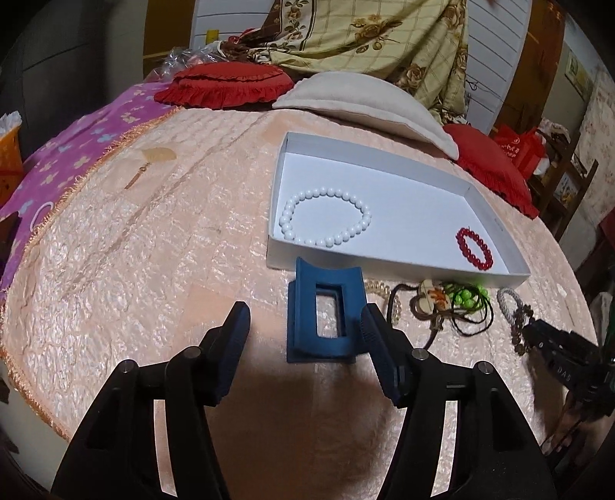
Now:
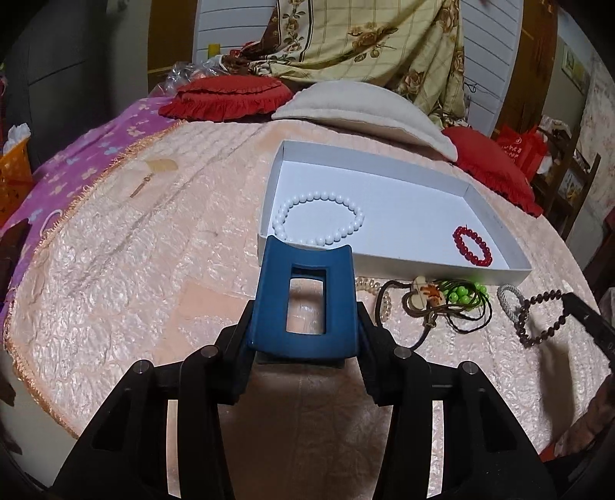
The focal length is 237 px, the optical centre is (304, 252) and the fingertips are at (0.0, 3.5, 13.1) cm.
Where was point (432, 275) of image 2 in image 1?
[438, 278]
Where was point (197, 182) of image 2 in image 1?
[198, 173]
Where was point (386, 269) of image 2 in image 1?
[395, 271]
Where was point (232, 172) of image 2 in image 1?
[234, 164]
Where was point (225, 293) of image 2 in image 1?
[232, 296]
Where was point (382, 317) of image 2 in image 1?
[393, 321]
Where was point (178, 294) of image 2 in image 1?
[181, 297]
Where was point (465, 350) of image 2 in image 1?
[468, 353]
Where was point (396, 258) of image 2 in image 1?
[405, 262]
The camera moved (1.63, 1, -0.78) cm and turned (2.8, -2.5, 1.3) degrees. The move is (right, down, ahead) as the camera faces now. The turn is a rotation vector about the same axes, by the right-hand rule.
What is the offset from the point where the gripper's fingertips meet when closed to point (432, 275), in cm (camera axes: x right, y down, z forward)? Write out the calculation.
Match in image 1: (438, 278)
Lens distortion: too large to triangulate
Depth ≈ 19.3 cm
Right of the camera ≈ 11.7 cm
Down from the camera ≈ 2.1 cm
Offset = (right, down, depth) − fingertips = (11.7, 2.1, 19.3) − (0.0, 3.5, 13.1) = (11.7, -1.4, 6.2) cm
Between the fingers? no
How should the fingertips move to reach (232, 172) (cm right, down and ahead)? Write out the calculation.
Match in image 1: (234, 164)
Lens distortion: small
With the camera's turn undone = (234, 164) rotated by (-2.8, 2.5, -1.3) degrees = (244, 179)
Parallax in x = 244 − 232 = 12 px
Pixels from centre = 244 − 304 = -60 px
Depth = (focal length × move right − pixels from centre × move ahead) / parallax = (237 × 1.63 − (-60) × (-0.78)) / 12 = (386.31 − 46.8) / 12 = 339.51 / 12 = 28.3 cm
Right of the camera ≈ -9.1 cm
Down from the camera ≈ -10.1 cm
Offset = (right, down, depth) − fingertips = (-9.1, -10.1, 28.3) − (0.0, 3.5, 13.1) = (-9.1, -13.6, 15.2) cm
Between the fingers? no
